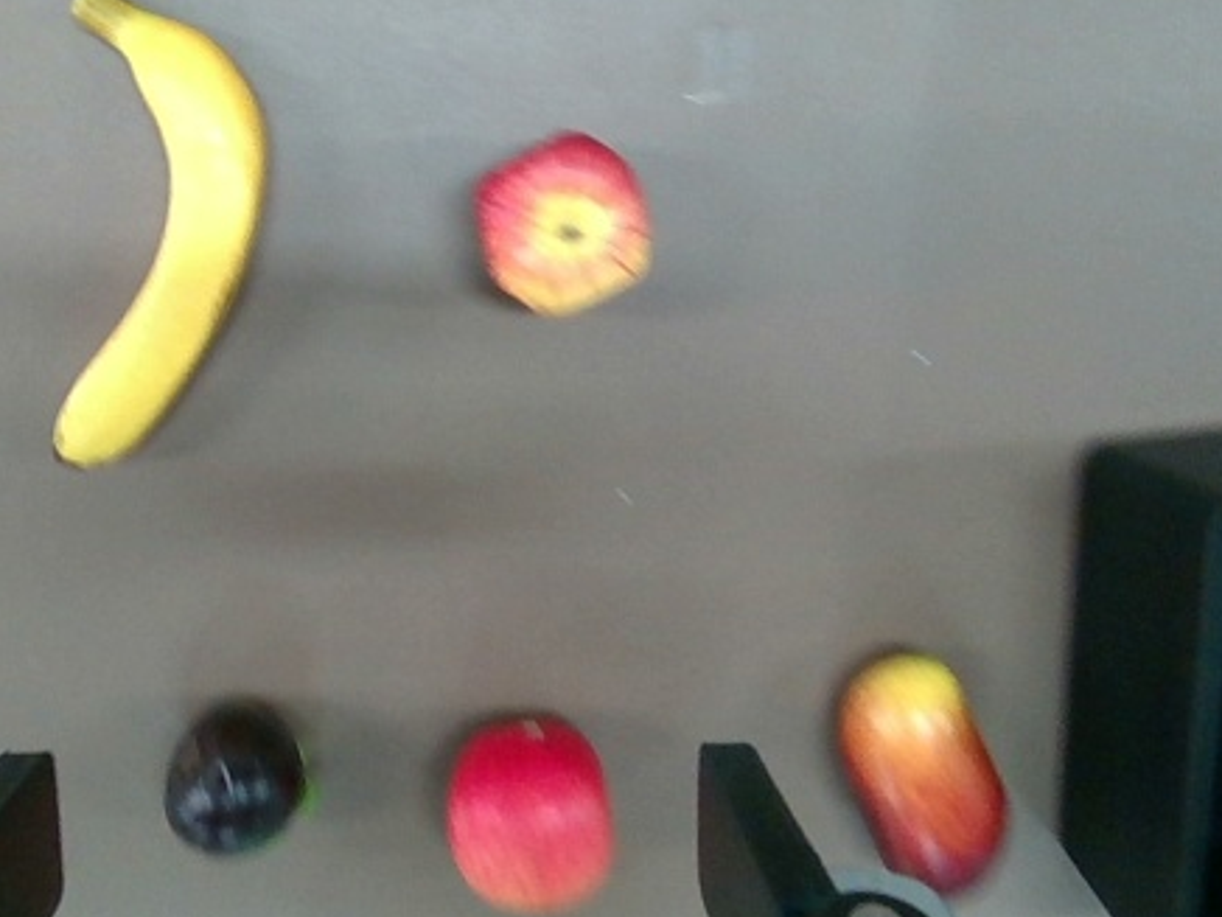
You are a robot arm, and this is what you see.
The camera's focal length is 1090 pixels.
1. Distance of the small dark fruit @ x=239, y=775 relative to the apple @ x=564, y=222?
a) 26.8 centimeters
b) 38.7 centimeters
a) 26.8 centimeters
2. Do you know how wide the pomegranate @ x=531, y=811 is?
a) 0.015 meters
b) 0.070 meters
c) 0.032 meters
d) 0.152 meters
b) 0.070 meters
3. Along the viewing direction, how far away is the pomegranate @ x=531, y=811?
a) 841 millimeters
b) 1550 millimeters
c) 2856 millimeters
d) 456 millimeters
d) 456 millimeters
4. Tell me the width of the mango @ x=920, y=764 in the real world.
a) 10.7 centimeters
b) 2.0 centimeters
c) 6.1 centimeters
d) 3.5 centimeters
c) 6.1 centimeters
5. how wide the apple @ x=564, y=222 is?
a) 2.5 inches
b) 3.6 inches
a) 2.5 inches
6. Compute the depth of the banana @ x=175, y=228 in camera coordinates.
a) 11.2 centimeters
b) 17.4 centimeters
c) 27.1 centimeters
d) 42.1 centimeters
d) 42.1 centimeters
